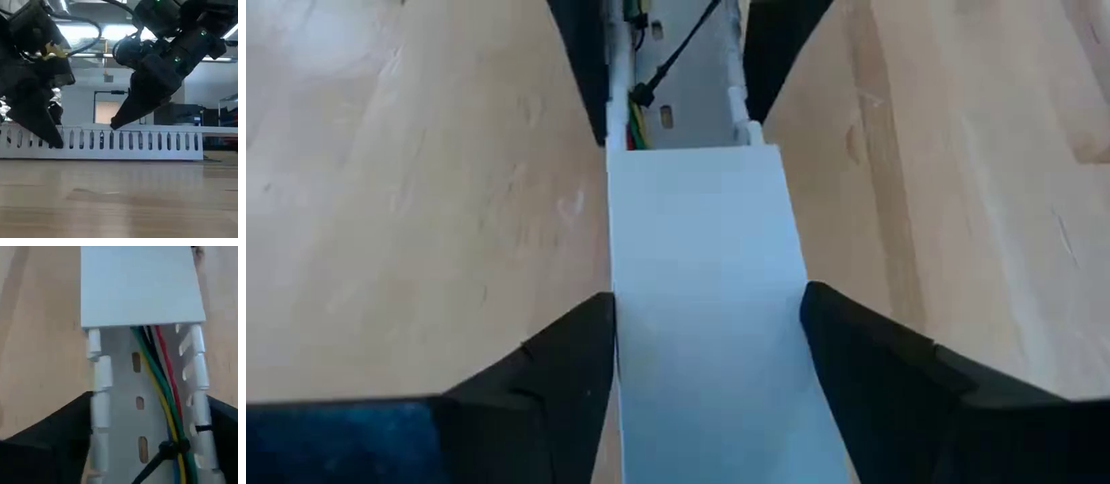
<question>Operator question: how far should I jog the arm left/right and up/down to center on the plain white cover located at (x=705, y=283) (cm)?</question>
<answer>0.4 centimetres to the left and 1.0 centimetres up</answer>
